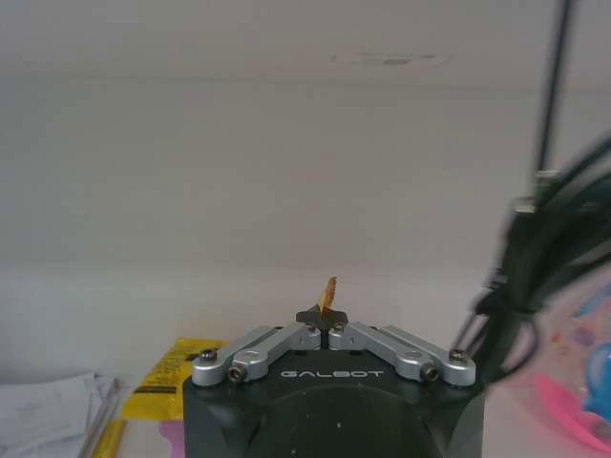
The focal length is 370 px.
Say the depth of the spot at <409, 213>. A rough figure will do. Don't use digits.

Four hundred forty-two millimetres.

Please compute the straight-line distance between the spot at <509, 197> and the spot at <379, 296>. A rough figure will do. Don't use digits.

One hundred ninety-one millimetres.

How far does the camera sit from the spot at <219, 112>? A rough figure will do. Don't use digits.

Four hundred fourteen millimetres.

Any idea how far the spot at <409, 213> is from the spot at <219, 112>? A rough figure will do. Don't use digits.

Two hundred forty-eight millimetres.

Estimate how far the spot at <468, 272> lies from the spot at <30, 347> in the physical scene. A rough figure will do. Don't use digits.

Five hundred thirty-six millimetres.

